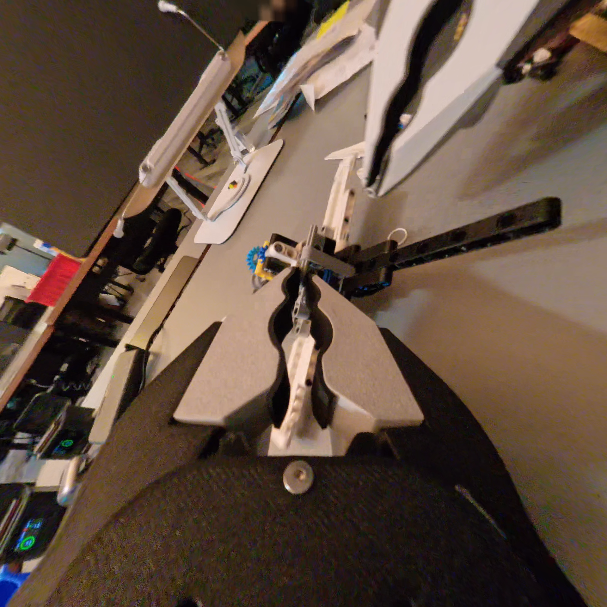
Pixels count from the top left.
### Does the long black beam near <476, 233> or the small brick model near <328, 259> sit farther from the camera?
Looks like the small brick model.

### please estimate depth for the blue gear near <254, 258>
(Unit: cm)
Maybe 17.4 centimeters.

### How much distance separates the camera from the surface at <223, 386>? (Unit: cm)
Estimated at 7.3 centimeters.

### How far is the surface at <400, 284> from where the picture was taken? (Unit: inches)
Somewhere near 7.3 inches.

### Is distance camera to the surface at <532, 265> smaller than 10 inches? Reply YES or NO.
YES

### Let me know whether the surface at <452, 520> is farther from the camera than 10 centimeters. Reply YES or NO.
NO

